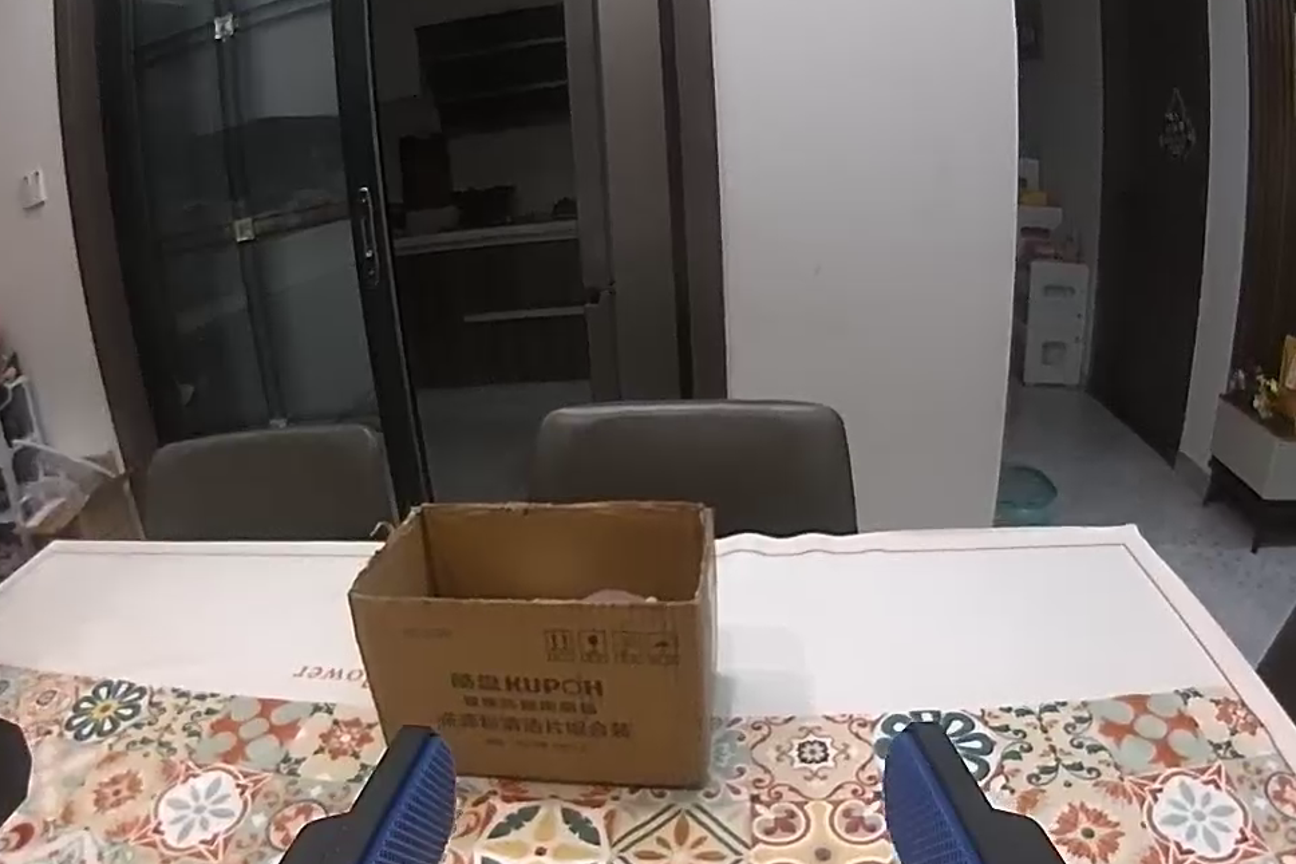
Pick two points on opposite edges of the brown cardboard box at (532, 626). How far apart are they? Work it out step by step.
Real size ≈ 20.4 cm
Opposite edges: (532, 505), (532, 777)
Apparent size = 777 - 505 = 272 px
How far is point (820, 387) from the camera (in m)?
1.64
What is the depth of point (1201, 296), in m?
2.41
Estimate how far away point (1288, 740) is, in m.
0.50
